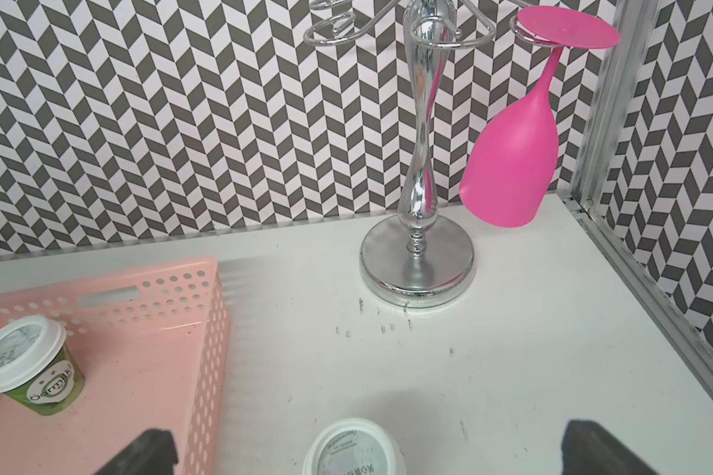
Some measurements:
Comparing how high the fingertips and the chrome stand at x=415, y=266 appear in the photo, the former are lower.
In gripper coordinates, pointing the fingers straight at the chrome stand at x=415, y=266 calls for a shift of 8.4 centimeters to the right and 18.7 centimeters down.
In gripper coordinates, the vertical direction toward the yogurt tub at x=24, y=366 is down.
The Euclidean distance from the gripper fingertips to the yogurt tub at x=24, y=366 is 39.8 centimeters.
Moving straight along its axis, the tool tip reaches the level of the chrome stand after 34.6 centimeters.
